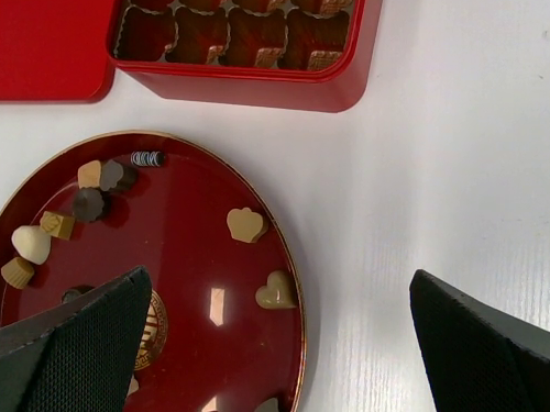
Q: Would the gold emblem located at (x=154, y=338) be cut away before the middle if you cropped the photo bit by bit from its right side?
A: no
Q: For a narrow frame that holds only half the photo, right or left, which half should go in so the gold emblem is excluded?
A: right
